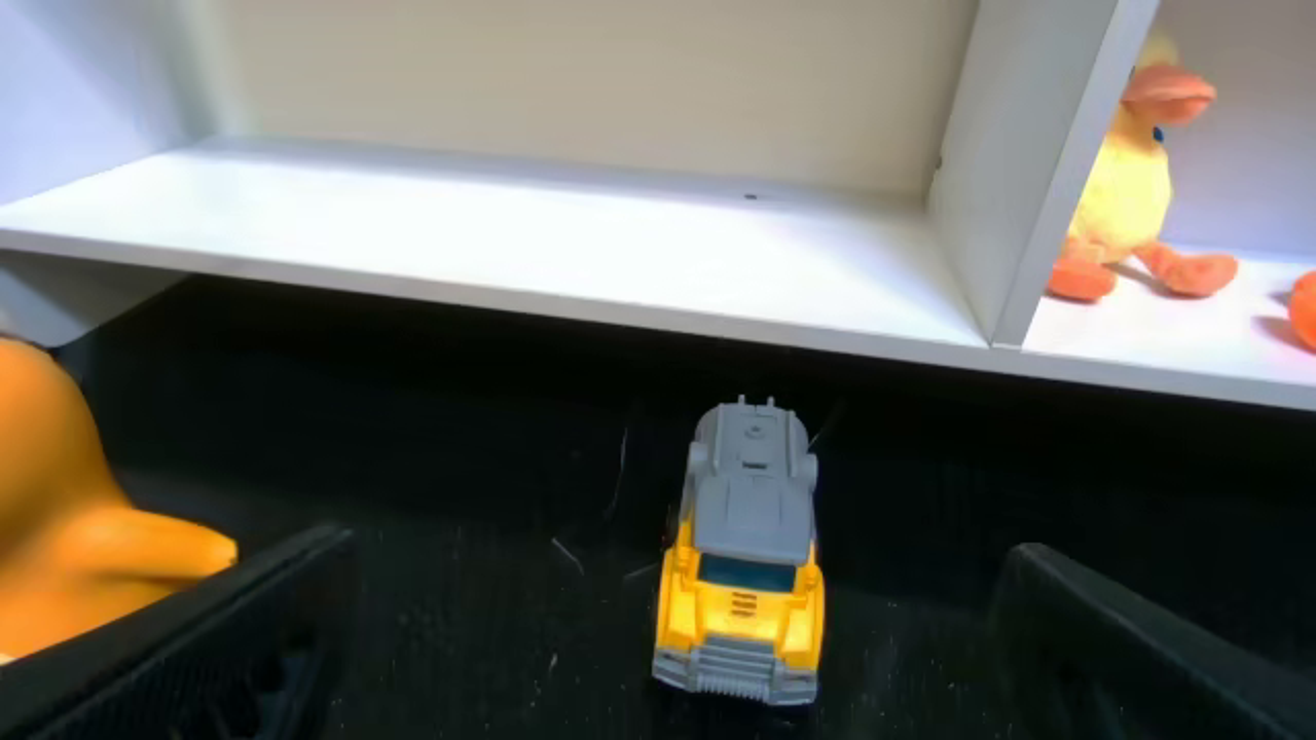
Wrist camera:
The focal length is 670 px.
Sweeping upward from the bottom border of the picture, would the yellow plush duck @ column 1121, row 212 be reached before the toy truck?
no
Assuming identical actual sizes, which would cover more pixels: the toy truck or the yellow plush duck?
the toy truck
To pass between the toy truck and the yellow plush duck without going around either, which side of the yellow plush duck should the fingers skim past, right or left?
left
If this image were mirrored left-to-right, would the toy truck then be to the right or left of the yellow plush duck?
right
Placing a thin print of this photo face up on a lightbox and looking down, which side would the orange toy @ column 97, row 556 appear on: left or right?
left
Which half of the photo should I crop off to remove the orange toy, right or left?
left
